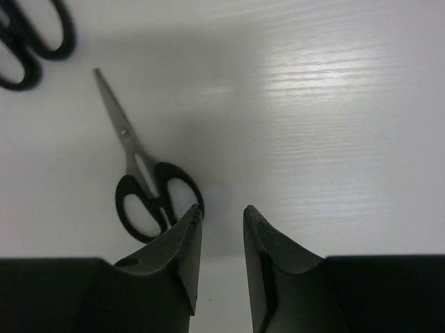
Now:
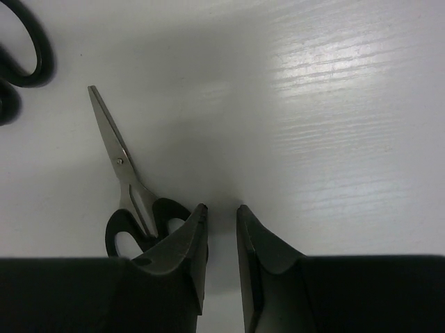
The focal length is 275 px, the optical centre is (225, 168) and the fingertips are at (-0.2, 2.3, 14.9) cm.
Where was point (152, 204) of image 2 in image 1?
[154, 168]
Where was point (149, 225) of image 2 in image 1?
[153, 189]
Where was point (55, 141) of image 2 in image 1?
[68, 111]
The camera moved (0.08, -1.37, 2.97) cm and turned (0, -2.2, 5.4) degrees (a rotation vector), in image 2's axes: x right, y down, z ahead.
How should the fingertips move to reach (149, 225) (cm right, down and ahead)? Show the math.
In image 1: (153, 189)
Lens distortion: small
Without the rotation = (153, 189) rotated by (0, 2.2, -5.4) degrees = (166, 195)
Shift in y = 195 - 225 = -30 px
Pixels from centre = 195 - 168 = 27 px
Depth = (focal length * move down - pixels from centre * move ahead) / shift = (275 * (-1.37) - 27 * 2.97) / (-30) = (-376.75 - 80.19) / (-30) = -456.94 / (-30) = 15.2 cm
Right of the camera = (x - centre x) * depth / focal length = (149 - 225) * 15.2 / 275 = -4.2 cm
Down from the camera = (y - centre y) * depth / focal length = (225 - 168) * 15.2 / 275 = 3.2 cm
Offset = (right, down, depth) - fingertips = (-4.2, 3.2, 15.2) - (-0.2, 2.3, 14.9) = (-4.0, 0.9, 0.3) cm
Would the fingertips close on that exact spot? maybe
